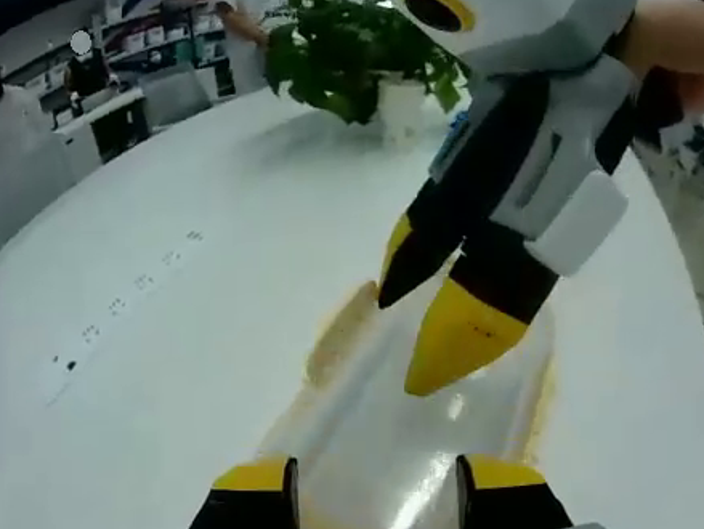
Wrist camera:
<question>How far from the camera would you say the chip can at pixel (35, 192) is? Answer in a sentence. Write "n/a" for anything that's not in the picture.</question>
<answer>n/a</answer>
<question>Let me know the depth of the container at pixel (406, 452). Tell me briefly. Write "n/a" for anything that's not in the picture.</question>
<answer>Roughly 187 mm from the viewpoint.</answer>
